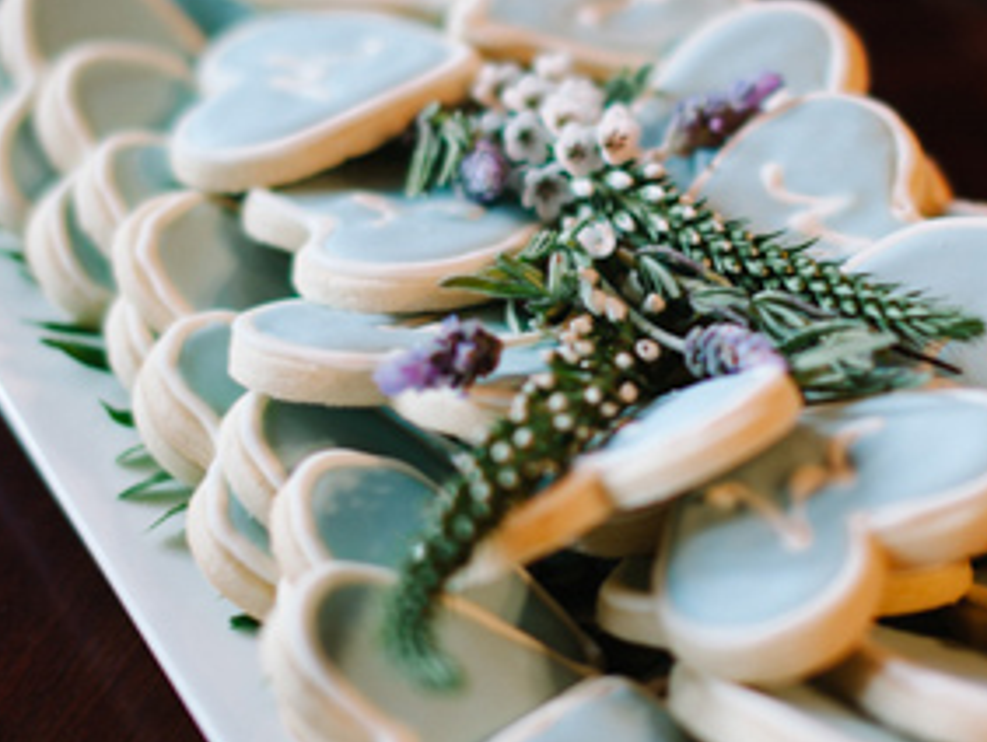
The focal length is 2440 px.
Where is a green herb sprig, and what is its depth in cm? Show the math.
Location: (624, 306)
Edges: (386, 614), (771, 89)
Size in pixels = sqrt((771 - 386)**2 + (614 - 89)**2) = 651 px
Real size ~ 13.3 cm
Distance from the camera = focal length * real size / size in pixels = 2440 * 13.3 / 651 = 49.8 cm
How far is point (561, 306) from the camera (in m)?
0.501
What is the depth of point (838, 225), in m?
0.527
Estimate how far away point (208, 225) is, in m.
0.548
